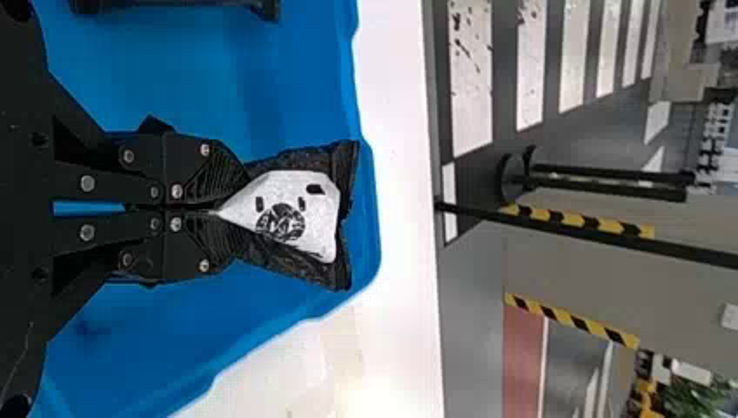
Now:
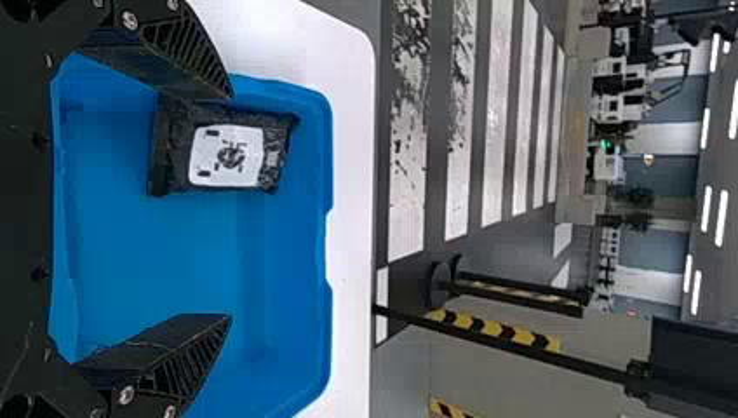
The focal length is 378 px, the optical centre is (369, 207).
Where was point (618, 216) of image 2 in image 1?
[732, 89]
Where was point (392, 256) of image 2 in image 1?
[457, 151]
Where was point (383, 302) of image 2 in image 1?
[451, 199]
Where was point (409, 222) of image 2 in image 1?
[475, 111]
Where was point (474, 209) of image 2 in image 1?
[550, 93]
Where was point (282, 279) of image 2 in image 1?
[308, 142]
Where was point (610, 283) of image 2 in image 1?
[713, 168]
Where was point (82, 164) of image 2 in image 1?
out of view
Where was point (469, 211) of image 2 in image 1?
[544, 95]
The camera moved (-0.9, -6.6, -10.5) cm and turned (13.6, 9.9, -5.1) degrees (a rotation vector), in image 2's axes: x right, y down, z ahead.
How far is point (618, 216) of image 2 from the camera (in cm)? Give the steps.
Match in image 1: (732, 89)
Lens distortion: small
With the camera's turn undone = (732, 89) rotated by (-13.6, -9.9, 5.1) degrees = (619, 216)
Shift in x = 619 − 618 = 1 px, too small to triangulate
Depth by eye ≈ 1106.9 cm
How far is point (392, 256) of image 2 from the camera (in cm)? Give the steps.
Match in image 1: (457, 151)
Lens distortion: small
With the camera's turn undone = (457, 151) rotated by (-13.6, -9.9, 5.1) degrees = (390, 247)
Shift in y = 247 − 256 = -9 px, too small to triangulate
Depth by eye ≈ 210.5 cm
